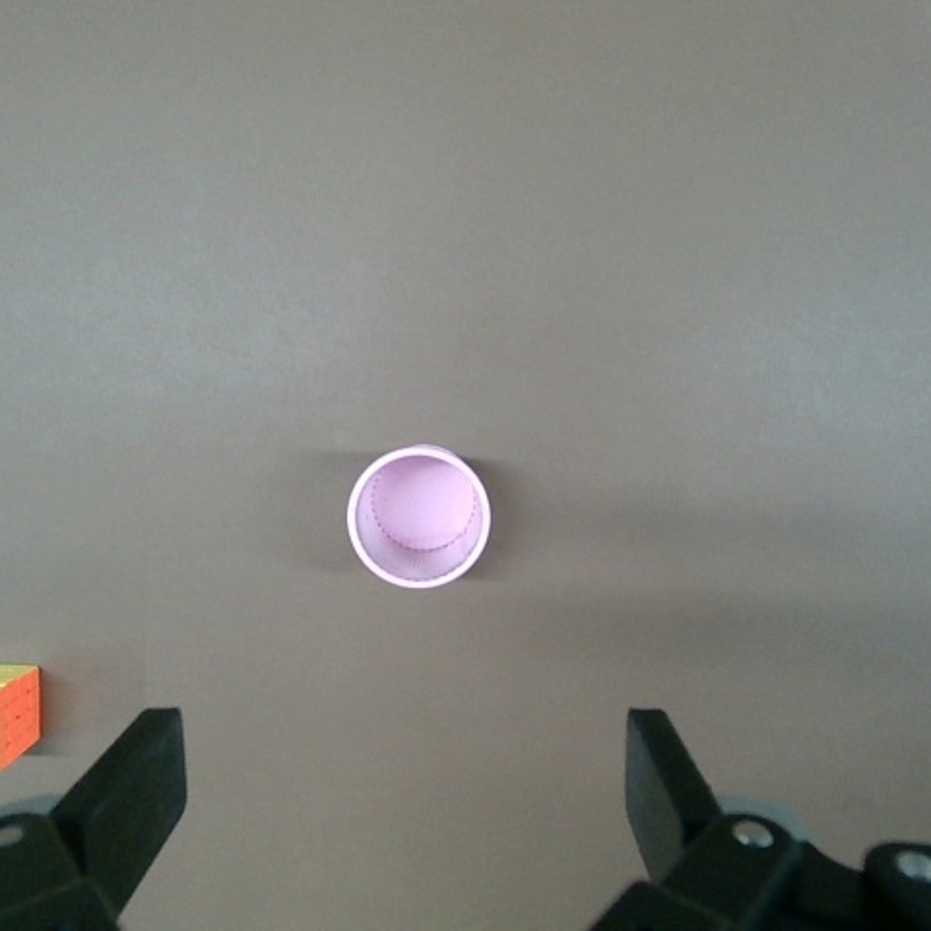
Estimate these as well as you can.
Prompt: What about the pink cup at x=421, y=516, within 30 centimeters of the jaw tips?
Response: no

